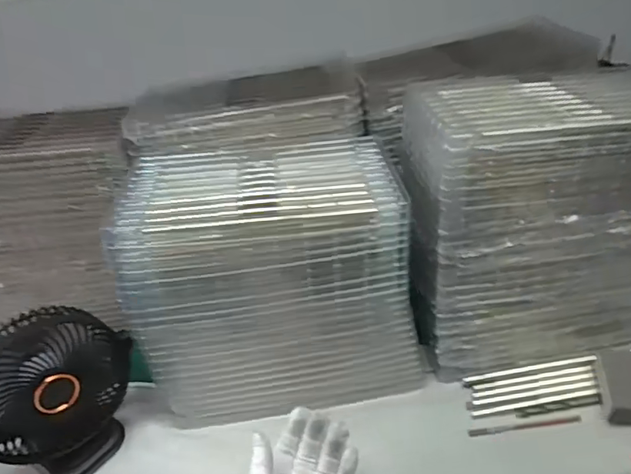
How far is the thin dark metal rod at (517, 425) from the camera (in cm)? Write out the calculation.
Endpoints: (468, 433), (581, 418)
Actual span ≈ 11.3 cm
Span in pixels = √((581 - 468)² + (433 - 418)²) = 114 px
Focal length ≈ 510 px
Distance = focal length × actual span / span in pixels = 510 × 11.3 / 114 = 50.6 cm
